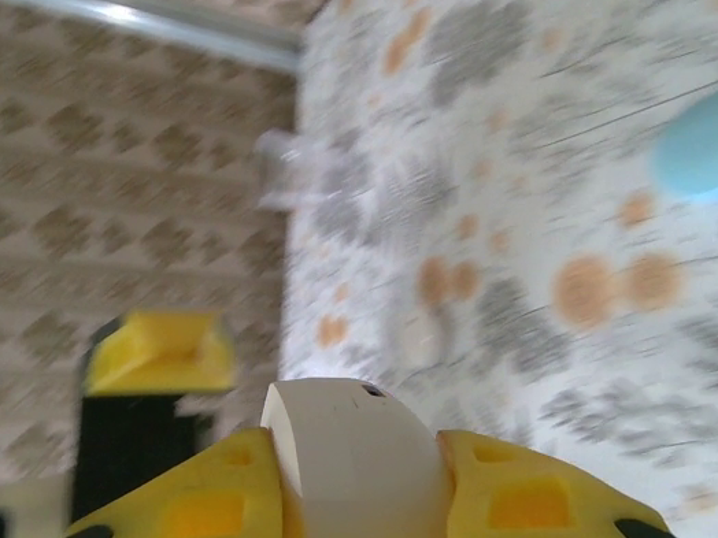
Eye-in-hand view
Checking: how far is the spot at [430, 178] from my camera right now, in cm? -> 45
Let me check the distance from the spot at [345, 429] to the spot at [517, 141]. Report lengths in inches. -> 12
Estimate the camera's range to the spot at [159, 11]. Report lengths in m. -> 0.74
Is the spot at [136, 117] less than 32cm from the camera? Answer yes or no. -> no
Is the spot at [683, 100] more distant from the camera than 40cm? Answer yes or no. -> no
